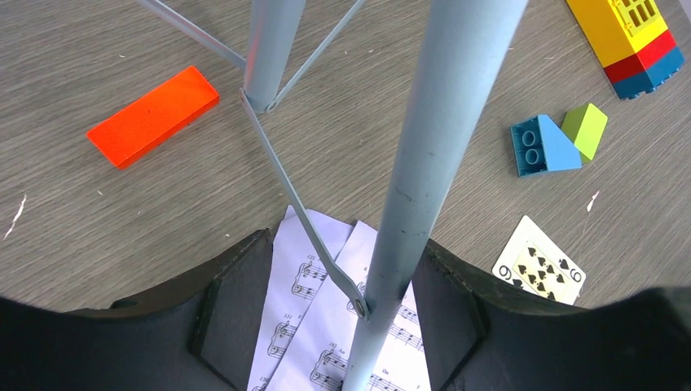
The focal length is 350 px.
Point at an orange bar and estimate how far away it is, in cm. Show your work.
Location: (130, 133)
Opposite edges: (102, 152), (206, 80)
Apparent span = sqrt((206 - 102)^2 + (152 - 80)^2) = 126 px
True span ≈ 7.5 cm
Distance from the camera = focal length * true span / apparent span = 350 * 7.5 / 126 = 20.8 cm
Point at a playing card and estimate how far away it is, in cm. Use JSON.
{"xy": [534, 266], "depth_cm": 30.5}
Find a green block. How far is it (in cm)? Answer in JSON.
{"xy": [583, 124], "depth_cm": 31.3}
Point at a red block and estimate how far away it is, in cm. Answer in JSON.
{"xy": [636, 63], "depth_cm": 34.0}
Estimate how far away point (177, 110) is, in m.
0.218
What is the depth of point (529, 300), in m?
0.078
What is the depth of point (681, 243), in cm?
37.0
